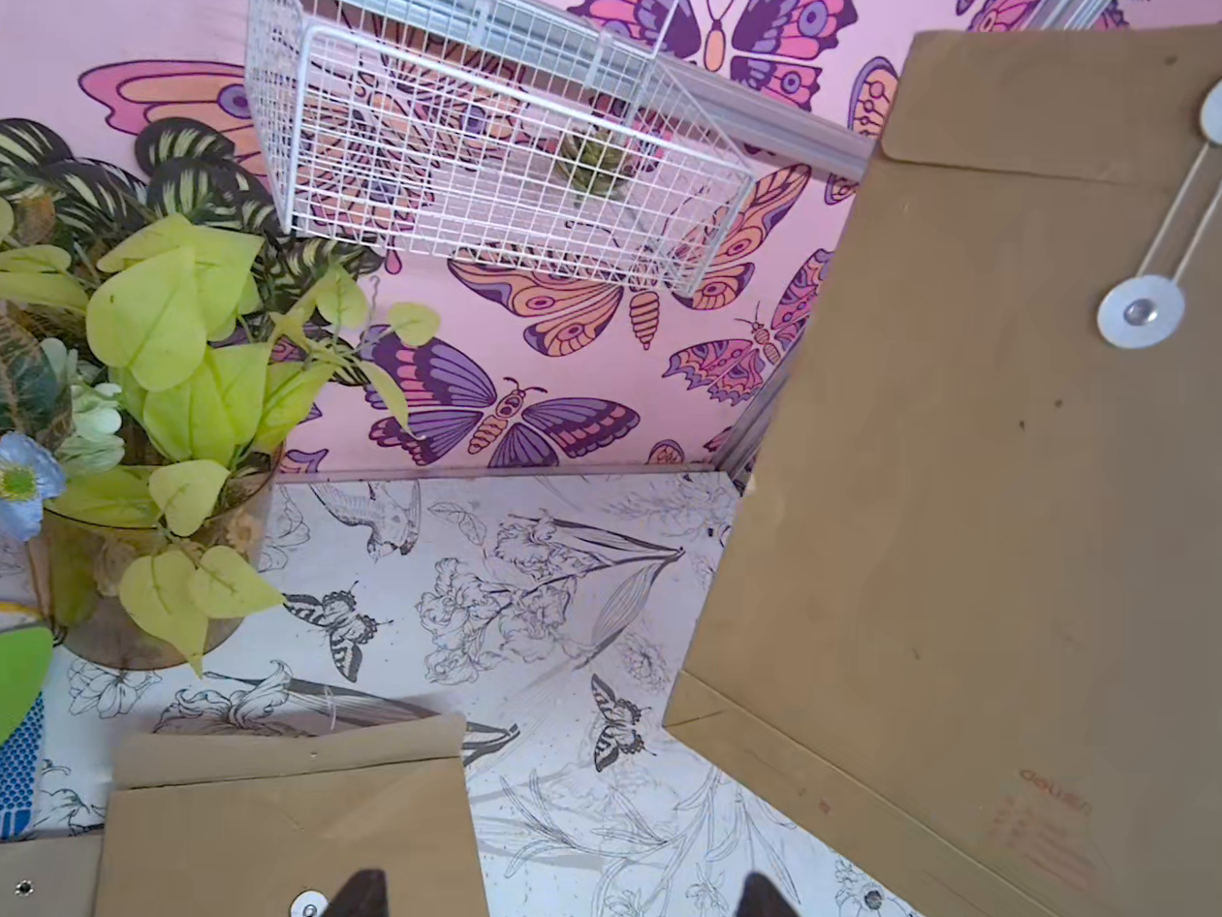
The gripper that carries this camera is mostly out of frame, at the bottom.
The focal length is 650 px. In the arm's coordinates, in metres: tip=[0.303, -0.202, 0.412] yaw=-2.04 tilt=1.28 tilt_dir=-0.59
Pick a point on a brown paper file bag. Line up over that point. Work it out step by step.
Brown paper file bag: pixel (243, 820)
Spot straight below the gripper: below the picture
Error right in the picture ≈ -0.072 m
Error up in the picture ≈ 0.155 m
Picture right, in the arm's axes = (cos(yaw), sin(yaw)) = (cos(-2.04), sin(-2.04)) = (-0.452, -0.892)
Picture up, in the arm's axes = (-sin(yaw), cos(yaw)) = (0.892, -0.452)
Move = error right * picture right + error up * picture up = -0.072 * (-0.452, -0.892) + 0.155 * (0.892, -0.452) = (0.171, -0.006) m
Target = tip + move = (0.303, -0.202) + (0.171, -0.006) = (0.474, -0.208) m
Distance to move = sqrt(0.171^2 + (-0.006)^2) = 0.171 m
Lined up before moving (within 0.02 m)? 0.171 >= 0.02, so no
